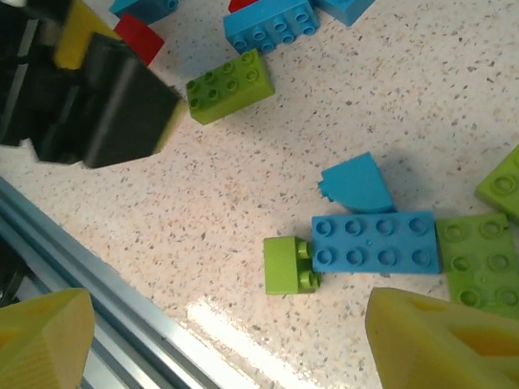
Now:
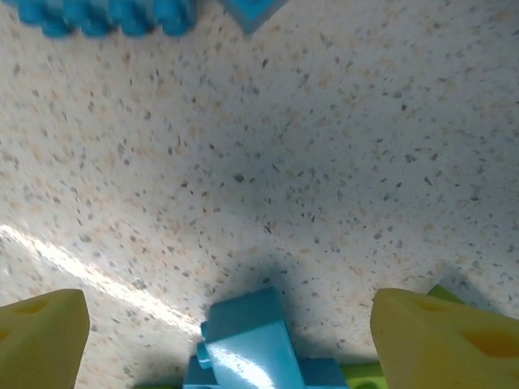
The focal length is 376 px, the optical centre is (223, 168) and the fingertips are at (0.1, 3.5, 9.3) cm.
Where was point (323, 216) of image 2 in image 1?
[409, 116]
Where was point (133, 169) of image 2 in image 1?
[285, 109]
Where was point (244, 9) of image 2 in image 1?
[340, 6]
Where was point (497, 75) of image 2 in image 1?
out of view
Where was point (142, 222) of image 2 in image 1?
[290, 137]
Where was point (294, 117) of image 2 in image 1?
[382, 62]
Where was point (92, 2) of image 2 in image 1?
[265, 23]
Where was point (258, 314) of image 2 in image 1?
[357, 163]
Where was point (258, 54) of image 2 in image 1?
[356, 34]
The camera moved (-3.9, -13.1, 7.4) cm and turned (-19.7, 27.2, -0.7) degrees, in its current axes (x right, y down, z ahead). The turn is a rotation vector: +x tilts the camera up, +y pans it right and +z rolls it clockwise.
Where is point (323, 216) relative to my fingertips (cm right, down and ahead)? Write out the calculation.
Same point in image 1: (409, 116)
Lens distortion: small
Corrected for the turn = (409, 116) rotated by (19.7, -27.2, 0.7) degrees = (226, -15)
Shift in y = -15 - 216 = -231 px
Pixels from centre = -15 - 168 = -183 px
Depth = (focal length * move down - pixels from centre * move ahead) / shift = (376 * (-13.1) - (-183) * 7.4) / (-231) = (-4925.6 - (-1354.2)) / (-231) = -3571.4 / (-231) = 15.5 cm
Right of the camera = (x - centre x) * depth / focal length = (323 - 223) * 15.5 / 376 = 4.1 cm
Down from the camera = (y - centre y) * depth / focal length = (216 - 168) * 15.5 / 376 = 2.0 cm
Offset = (right, down, depth) - fingertips = (4.1, 2.0, 15.5) - (0.1, 3.5, 9.3) = (4.0, -1.5, 6.2) cm
Between the fingers? no
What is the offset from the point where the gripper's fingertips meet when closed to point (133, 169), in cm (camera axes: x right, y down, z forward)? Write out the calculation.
Same point in image 1: (285, 109)
Lens distortion: small
Corrected for the turn = (285, 109) rotated by (19.7, -27.2, 0.7) degrees = (98, -45)
Shift in y = -45 - 169 = -214 px
Pixels from centre = -45 - 168 = -213 px
Depth = (focal length * move down - pixels from centre * move ahead) / shift = (376 * (-13.1) - (-213) * 7.4) / (-214) = (-4925.6 - (-1576.2)) / (-214) = -3349.4 / (-214) = 15.7 cm
Right of the camera = (x - centre x) * depth / focal length = (133 - 223) * 15.7 / 376 = -3.8 cm
Down from the camera = (y - centre y) * depth / focal length = (169 - 168) * 15.7 / 376 = 0.0 cm
Offset = (right, down, depth) - fingertips = (-3.8, 0.0, 15.7) - (0.1, 3.5, 9.3) = (-3.9, -3.5, 6.4) cm
Between the fingers? no
